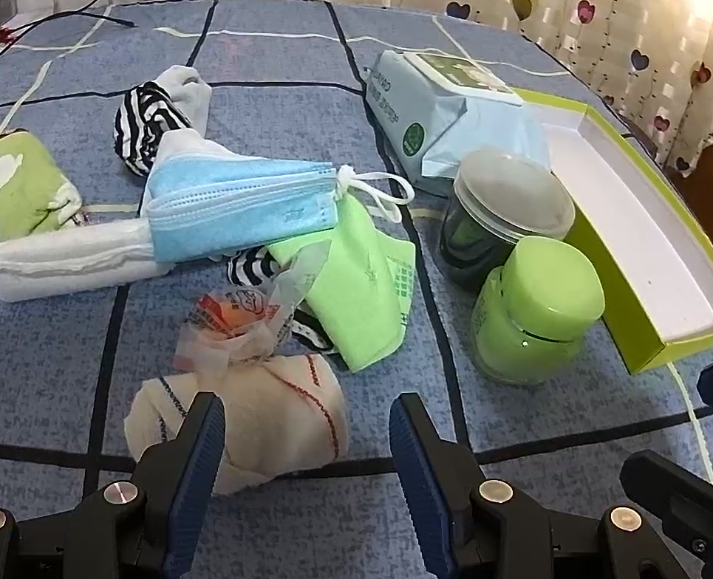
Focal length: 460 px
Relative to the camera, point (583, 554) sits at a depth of 6.6cm.
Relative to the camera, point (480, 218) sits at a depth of 22.0cm.
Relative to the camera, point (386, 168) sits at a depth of 31.4cm.
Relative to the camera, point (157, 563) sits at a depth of 6.0cm.
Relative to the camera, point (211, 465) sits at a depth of 9.7cm.
